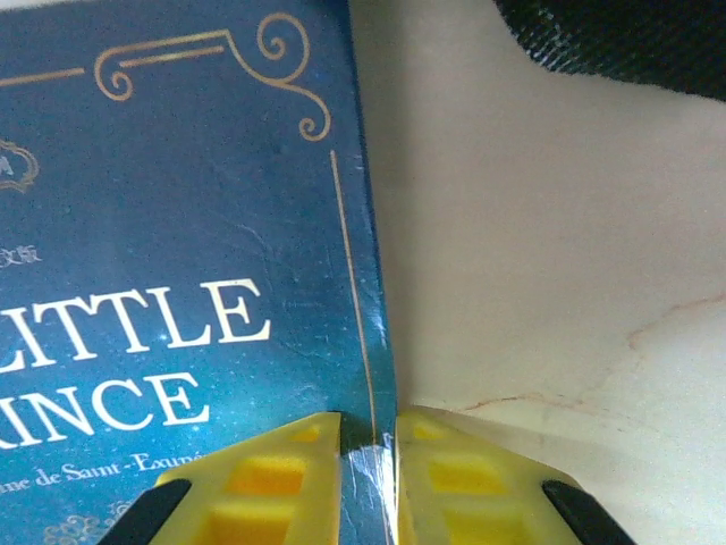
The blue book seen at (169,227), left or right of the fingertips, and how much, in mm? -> Left: 32 mm
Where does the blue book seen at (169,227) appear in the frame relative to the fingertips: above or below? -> Above
